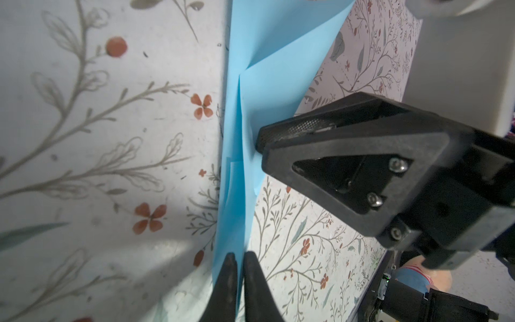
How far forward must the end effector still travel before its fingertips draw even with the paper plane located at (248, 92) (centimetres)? About 5.0 centimetres
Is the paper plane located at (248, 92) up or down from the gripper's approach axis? Up
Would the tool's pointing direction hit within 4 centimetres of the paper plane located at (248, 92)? No
